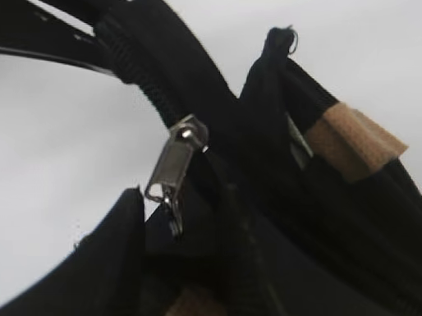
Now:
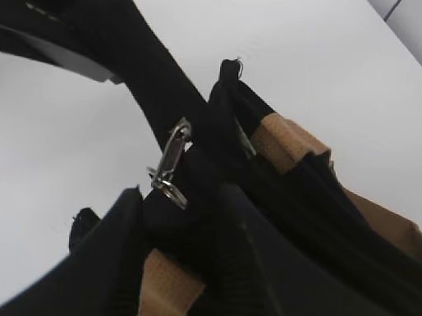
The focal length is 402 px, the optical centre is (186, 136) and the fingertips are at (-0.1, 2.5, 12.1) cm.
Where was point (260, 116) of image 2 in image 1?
[321, 107]
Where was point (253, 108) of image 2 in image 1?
[311, 97]
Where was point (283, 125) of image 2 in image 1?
[355, 122]
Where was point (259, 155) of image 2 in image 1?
[318, 157]
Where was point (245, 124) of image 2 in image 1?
[297, 116]
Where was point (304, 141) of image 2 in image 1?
[383, 143]
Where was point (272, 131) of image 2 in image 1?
[340, 129]
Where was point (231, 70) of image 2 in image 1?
[280, 44]
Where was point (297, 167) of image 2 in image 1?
[375, 178]
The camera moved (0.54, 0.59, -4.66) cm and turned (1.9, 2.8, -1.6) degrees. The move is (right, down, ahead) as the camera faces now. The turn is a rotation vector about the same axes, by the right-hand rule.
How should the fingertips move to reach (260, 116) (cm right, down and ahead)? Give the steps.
In image 1: (321, 107)
Lens distortion: small
Corrected for the turn = (321, 107) rotated by (-1.9, -2.8, 1.6) degrees = (300, 124)
Parallax in x = 300 − 260 = 40 px
Pixels from centre = 300 − 186 = 114 px
Depth = (focal length × move right − pixels from centre × move ahead) ÷ parallax = (402 × 0.54 − 114 × (-4.66)) ÷ 40 = (217.08 − (-531.24)) ÷ 40 = 748.32 ÷ 40 = 18.7 cm
Right of the camera = (x − centre x) × depth ÷ focal length = (260 − 186) × 18.7 ÷ 402 = 3.4 cm
Down from the camera = (y − centre y) × depth ÷ focal length = (116 − 136) × 18.7 ÷ 402 = -0.9 cm
From the fingertips = (right, down, depth) − fingertips = (3.4, -0.9, 18.7) − (-0.1, 2.5, 12.1) = (3.5, -3.4, 6.6) cm
Between the fingers? no
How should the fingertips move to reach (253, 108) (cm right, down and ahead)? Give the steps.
In image 1: (311, 97)
Lens distortion: small
Corrected for the turn = (311, 97) rotated by (-1.9, -2.8, 1.6) degrees = (290, 114)
Parallax in x = 290 − 253 = 37 px
Pixels from centre = 290 − 186 = 104 px
Depth = (focal length × move right − pixels from centre × move ahead) ÷ parallax = (402 × 0.54 − 104 × (-4.66)) ÷ 37 = (217.08 − (-484.64)) ÷ 37 = 701.72 ÷ 37 = 19.0 cm
Right of the camera = (x − centre x) × depth ÷ focal length = (253 − 186) × 19.0 ÷ 402 = 3.2 cm
Down from the camera = (y − centre y) × depth ÷ focal length = (108 − 136) × 19.0 ÷ 402 = -1.3 cm
From the fingertips = (right, down, depth) − fingertips = (3.2, -1.3, 19.0) − (-0.1, 2.5, 12.1) = (3.3, -3.8, 6.9) cm
Between the fingers? no
